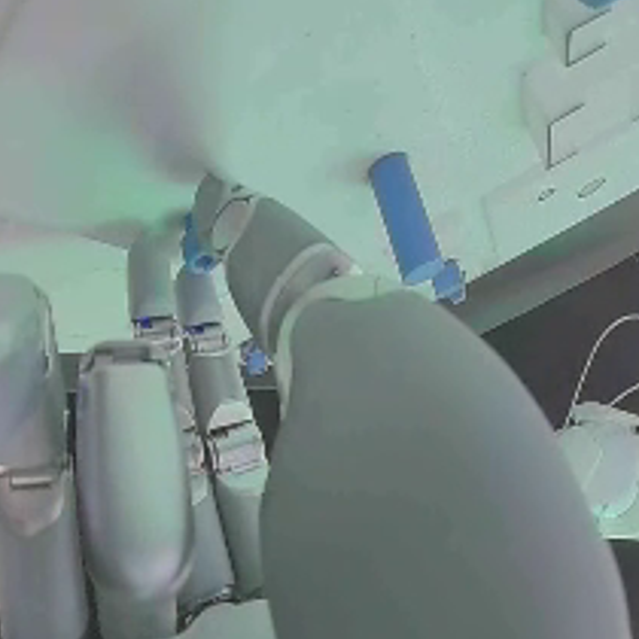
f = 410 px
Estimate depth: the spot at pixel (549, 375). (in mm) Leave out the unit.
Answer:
720
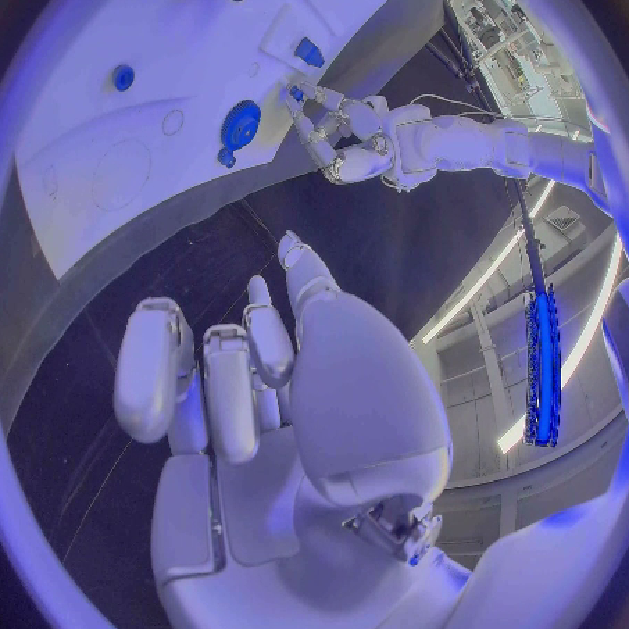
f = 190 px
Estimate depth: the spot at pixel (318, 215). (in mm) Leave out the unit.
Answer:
904
